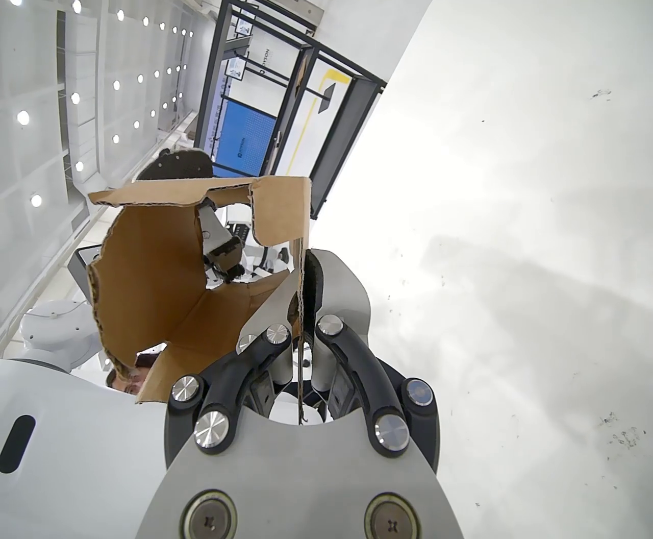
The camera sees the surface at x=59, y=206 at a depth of 3.587 m.
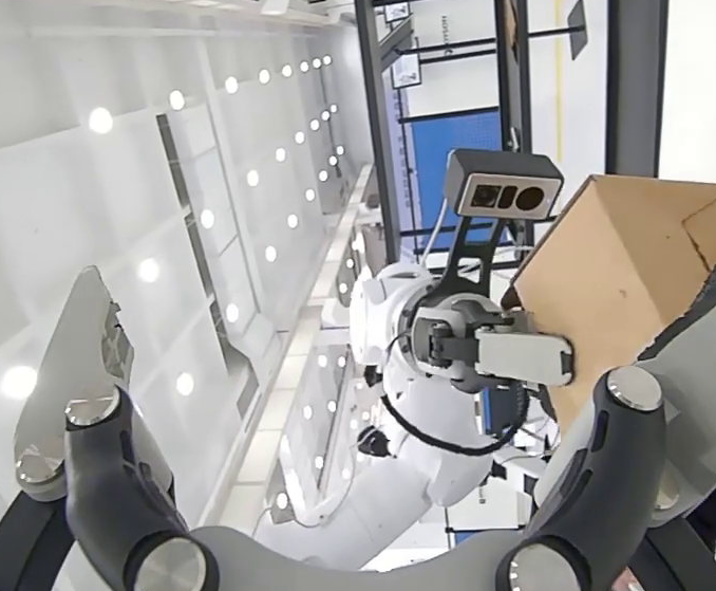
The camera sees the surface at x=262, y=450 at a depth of 5.094 m.
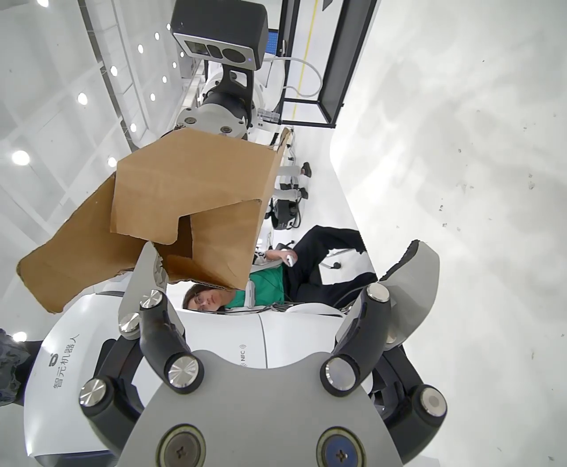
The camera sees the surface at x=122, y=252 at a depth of 0.125 m.
